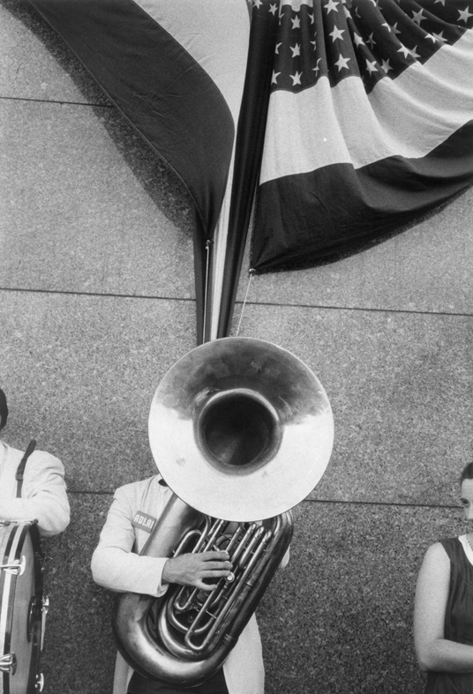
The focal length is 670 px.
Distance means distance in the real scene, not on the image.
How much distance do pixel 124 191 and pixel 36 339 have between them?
3.47 ft

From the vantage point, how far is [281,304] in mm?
3965

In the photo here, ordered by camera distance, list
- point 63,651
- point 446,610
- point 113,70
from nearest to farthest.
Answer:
point 446,610 → point 63,651 → point 113,70

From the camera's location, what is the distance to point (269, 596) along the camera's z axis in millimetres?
3504

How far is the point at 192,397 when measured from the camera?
8.61 ft

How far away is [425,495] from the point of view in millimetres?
3699

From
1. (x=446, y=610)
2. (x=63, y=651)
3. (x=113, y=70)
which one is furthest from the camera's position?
(x=113, y=70)

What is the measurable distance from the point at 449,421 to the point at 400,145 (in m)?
1.67

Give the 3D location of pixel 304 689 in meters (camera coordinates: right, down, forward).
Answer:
(0.35, 1.74, 3.39)

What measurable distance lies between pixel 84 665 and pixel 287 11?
12.7 ft

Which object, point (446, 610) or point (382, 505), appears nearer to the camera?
point (446, 610)

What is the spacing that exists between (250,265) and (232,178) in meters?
0.52

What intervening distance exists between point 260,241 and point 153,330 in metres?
0.81

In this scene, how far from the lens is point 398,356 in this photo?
392cm

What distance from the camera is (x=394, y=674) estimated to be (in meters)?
3.44

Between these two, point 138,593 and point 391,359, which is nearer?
point 138,593

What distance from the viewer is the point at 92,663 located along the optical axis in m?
3.36

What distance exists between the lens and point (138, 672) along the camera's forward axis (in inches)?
103

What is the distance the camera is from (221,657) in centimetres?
257

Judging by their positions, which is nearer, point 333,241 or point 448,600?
point 448,600

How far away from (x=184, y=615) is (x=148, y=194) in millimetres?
2495

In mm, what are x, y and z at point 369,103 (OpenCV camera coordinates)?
(785, -1440, 3939)

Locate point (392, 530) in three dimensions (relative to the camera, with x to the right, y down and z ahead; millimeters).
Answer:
(850, 1002, 3637)
